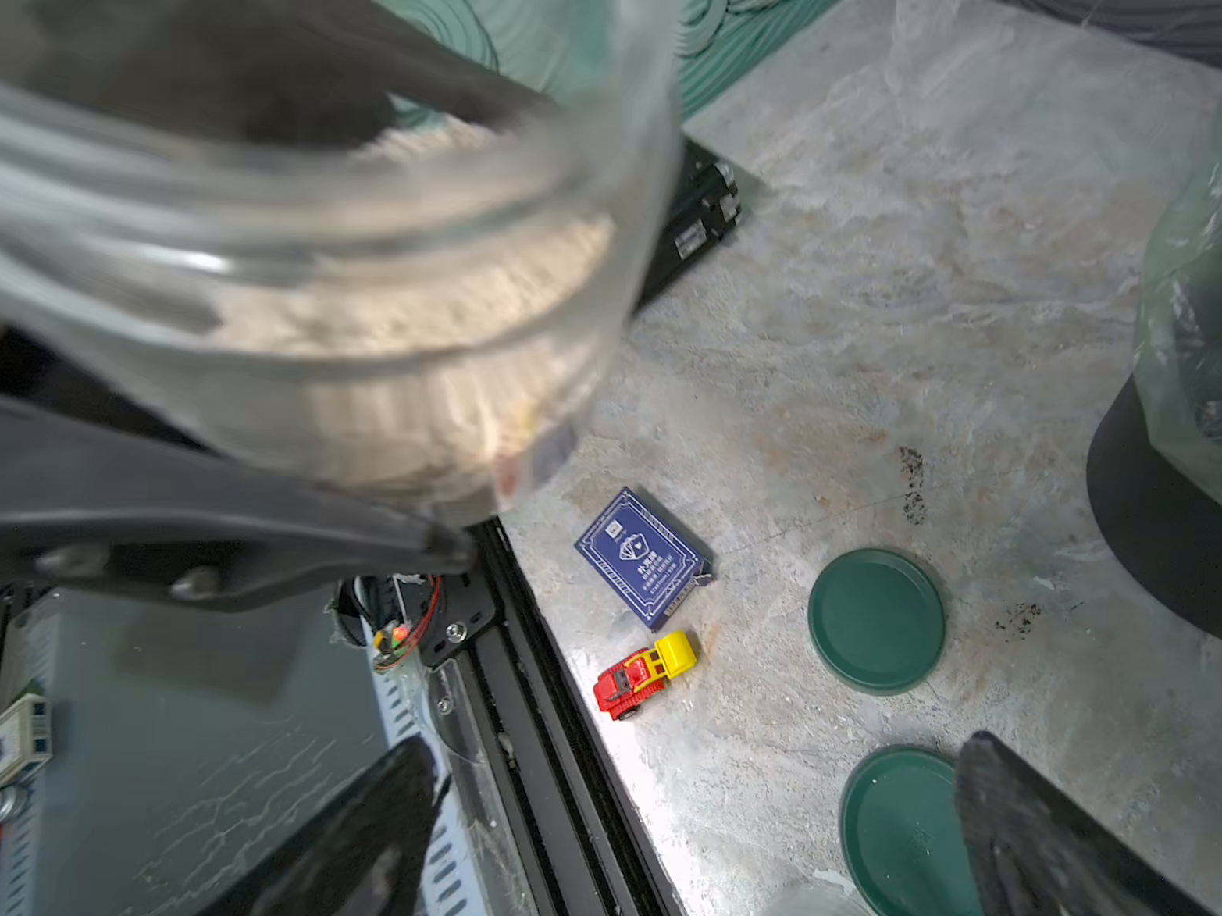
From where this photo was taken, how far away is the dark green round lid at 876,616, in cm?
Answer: 33.1 cm or so.
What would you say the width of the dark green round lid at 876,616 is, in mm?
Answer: About 80 mm across.
